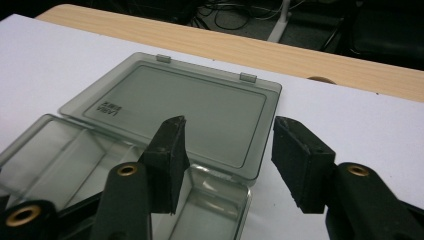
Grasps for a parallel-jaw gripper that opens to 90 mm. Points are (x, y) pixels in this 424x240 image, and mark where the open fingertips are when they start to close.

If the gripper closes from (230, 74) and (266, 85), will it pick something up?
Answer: Yes

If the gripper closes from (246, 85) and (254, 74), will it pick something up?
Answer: Yes

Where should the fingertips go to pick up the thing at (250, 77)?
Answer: [[244, 86], [251, 72]]

